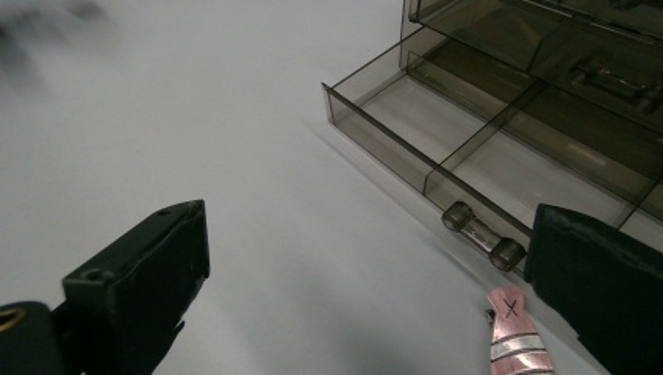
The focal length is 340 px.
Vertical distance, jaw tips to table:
5.3 centimetres
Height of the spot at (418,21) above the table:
3.7 centimetres
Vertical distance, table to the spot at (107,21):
0.0 centimetres
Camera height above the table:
15.1 centimetres
